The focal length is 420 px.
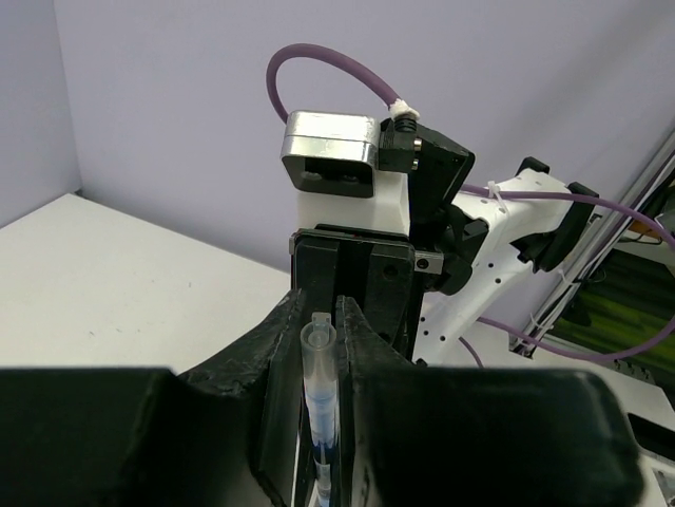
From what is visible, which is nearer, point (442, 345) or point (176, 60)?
point (442, 345)

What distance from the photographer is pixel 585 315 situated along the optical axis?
2.377 meters

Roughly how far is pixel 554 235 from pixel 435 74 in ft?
0.978

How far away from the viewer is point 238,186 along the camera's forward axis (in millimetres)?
811

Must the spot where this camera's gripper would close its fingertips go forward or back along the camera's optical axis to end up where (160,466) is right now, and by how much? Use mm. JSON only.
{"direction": "back", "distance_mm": 112}

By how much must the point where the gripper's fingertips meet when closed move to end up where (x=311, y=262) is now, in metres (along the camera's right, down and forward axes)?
(-0.006, -0.014, 0.052)

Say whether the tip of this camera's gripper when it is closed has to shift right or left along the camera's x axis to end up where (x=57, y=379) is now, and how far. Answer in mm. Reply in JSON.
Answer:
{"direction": "left", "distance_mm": 17}

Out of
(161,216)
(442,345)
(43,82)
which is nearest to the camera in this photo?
(442,345)

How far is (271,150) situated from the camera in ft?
2.466

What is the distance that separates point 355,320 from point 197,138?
754 mm

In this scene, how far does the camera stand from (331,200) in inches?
8.32

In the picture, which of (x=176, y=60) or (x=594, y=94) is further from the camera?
(x=176, y=60)

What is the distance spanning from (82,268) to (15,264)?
10.2 cm

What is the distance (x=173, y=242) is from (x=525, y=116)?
26.61 inches

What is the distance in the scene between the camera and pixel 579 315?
7.755ft

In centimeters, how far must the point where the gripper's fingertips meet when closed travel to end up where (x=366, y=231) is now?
7.6

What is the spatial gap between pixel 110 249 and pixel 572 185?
0.763m

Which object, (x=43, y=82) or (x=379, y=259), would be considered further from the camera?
(x=43, y=82)

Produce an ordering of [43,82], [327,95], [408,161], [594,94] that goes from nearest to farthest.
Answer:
1. [408,161]
2. [594,94]
3. [327,95]
4. [43,82]

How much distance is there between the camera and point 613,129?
1.937 ft

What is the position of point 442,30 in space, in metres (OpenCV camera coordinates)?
(0.148, -0.320, 0.580)

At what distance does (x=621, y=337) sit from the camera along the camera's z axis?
2.282 m

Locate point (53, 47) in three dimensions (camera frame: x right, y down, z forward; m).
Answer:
(-0.505, -0.373, 0.728)

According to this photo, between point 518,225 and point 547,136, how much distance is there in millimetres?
284

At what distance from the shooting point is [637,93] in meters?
0.559

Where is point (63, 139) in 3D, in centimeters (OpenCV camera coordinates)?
(-55.0, -23.5, 82.3)

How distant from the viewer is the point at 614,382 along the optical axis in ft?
2.638
